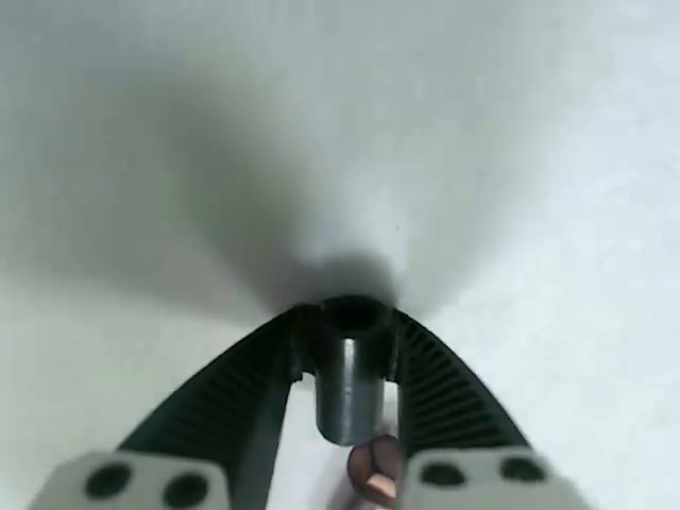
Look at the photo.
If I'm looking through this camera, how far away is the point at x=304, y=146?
10.4 centimeters

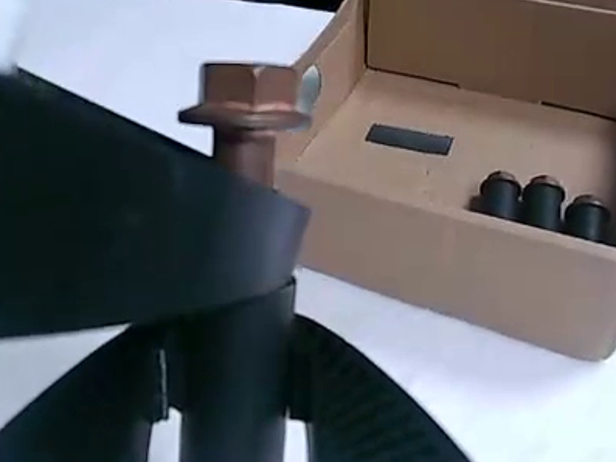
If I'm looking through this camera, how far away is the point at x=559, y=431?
29.1 centimeters

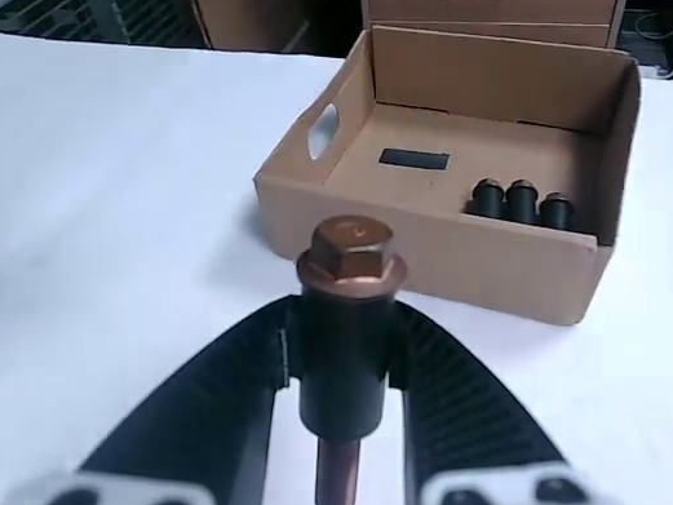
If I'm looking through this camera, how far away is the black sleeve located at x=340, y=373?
13.0 centimeters

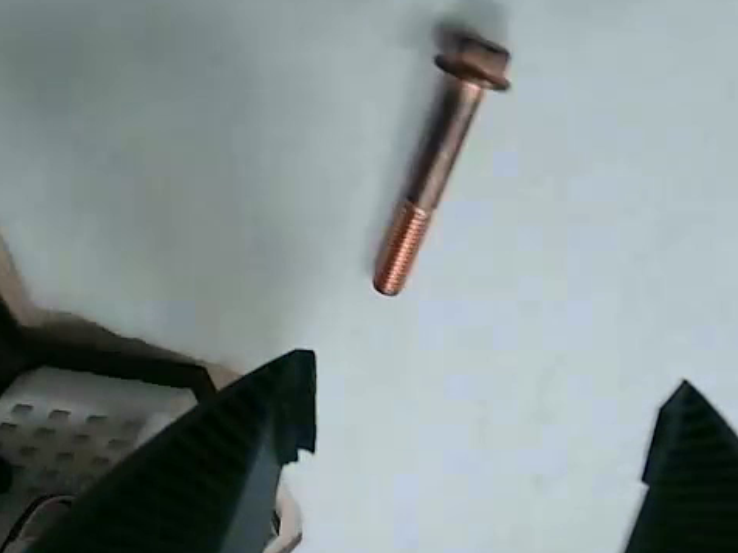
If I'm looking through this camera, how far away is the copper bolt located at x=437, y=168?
18.3 centimeters

